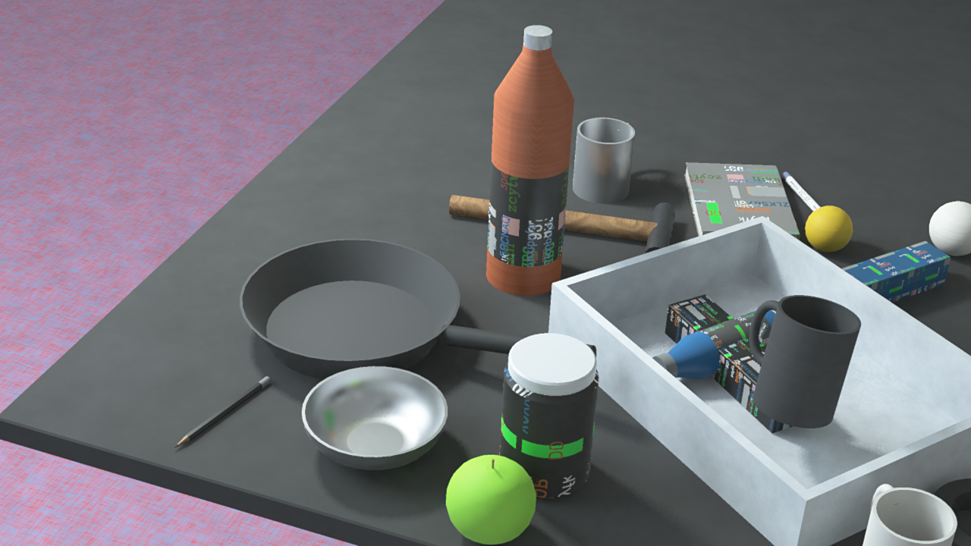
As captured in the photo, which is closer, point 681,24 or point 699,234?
point 699,234

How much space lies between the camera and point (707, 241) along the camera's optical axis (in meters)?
1.640

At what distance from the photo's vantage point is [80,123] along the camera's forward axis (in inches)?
145.65

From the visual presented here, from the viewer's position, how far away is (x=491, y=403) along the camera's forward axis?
1492 millimetres

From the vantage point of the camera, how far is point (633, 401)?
4.835 feet

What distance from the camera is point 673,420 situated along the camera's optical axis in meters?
1.419

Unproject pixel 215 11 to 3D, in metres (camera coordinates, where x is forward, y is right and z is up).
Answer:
(4.346, -0.816, 0.791)

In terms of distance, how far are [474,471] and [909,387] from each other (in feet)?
1.735

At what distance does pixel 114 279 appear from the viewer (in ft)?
10.166

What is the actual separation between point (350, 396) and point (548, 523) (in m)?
0.253

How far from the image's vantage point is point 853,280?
157.9 centimetres

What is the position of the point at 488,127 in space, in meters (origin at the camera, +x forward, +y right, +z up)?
(2.021, 0.004, 0.206)

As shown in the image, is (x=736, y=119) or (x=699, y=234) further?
(x=736, y=119)

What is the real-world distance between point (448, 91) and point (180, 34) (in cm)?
228.5

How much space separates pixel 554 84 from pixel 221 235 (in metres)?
0.474

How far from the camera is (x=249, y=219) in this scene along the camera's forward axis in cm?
178.5

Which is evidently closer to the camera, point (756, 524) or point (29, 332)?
point (756, 524)
